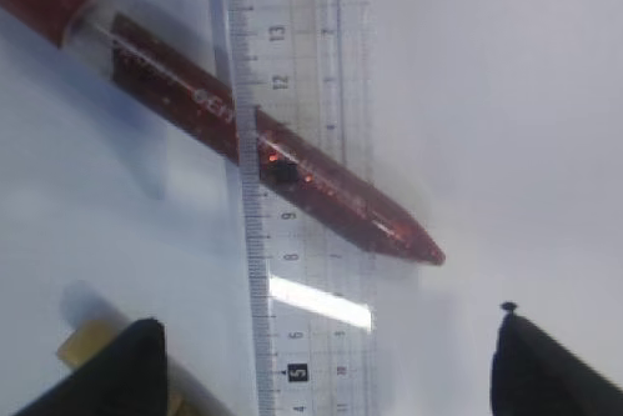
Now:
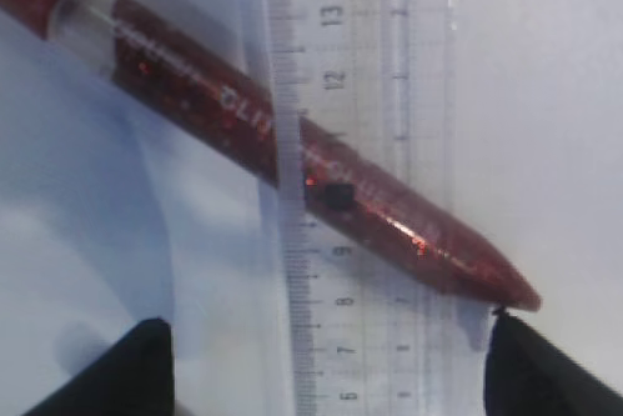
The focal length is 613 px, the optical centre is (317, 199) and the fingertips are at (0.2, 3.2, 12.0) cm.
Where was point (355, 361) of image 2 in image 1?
[300, 306]
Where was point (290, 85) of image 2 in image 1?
[247, 85]
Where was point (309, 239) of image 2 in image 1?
[262, 206]
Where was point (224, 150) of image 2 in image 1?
[196, 136]
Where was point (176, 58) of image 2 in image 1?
[160, 63]
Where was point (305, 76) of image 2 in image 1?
[258, 79]
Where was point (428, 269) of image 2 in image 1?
[357, 231]
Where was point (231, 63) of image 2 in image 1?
[203, 67]
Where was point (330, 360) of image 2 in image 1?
[281, 305]
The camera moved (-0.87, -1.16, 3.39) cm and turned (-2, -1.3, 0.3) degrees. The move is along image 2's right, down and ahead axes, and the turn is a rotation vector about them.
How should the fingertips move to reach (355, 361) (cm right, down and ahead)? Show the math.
Match in image 1: (300, 306)
Lens distortion: small
Corrected for the turn = (300, 306) rotated by (2, 1.3, -0.3) degrees = (314, 284)
Parallax in y = 284 - 361 = -77 px
Pixels from centre = 284 - 199 = 85 px
Depth = (focal length × move down - pixels from centre × move ahead) / parallax = (613 × (-1.16) - 85 × 3.39) / (-77) = (-711.08 - 288.15) / (-77) = -999.23 / (-77) = 13.0 cm
Right of the camera = (x - centre x) × depth / focal length = (355 - 317) × 13.0 / 613 = 0.8 cm
Down from the camera = (y - centre y) × depth / focal length = (361 - 199) × 13.0 / 613 = 3.4 cm
Offset = (right, down, depth) - fingertips = (0.8, 3.4, 13.0) - (0.2, 3.2, 12.0) = (0.6, 0.2, 1.0) cm
Between the fingers? maybe
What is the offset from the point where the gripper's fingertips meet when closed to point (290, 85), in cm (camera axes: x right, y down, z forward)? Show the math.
Match in image 1: (247, 85)
Lens distortion: small
Corrected for the turn = (247, 85) rotated by (2, 1.3, -0.3) degrees = (260, 63)
Parallax in x = 260 - 290 = -30 px
Pixels from centre = 260 - 317 = -57 px
Depth = (focal length × move right - pixels from centre × move ahead) / parallax = (613 × (-0.87) - (-57) × 3.39) / (-30) = (-533.31 - (-193.23)) / (-30) = -340.08 / (-30) = 11.3 cm
Right of the camera = (x - centre x) × depth / focal length = (290 - 317) × 11.3 / 613 = -0.5 cm
Down from the camera = (y - centre y) × depth / focal length = (85 - 199) × 11.3 / 613 = -2.1 cm
Offset = (right, down, depth) - fingertips = (-0.5, -2.1, 11.3) - (0.2, 3.2, 12.0) = (-0.7, -5.3, -0.7) cm
Between the fingers? no
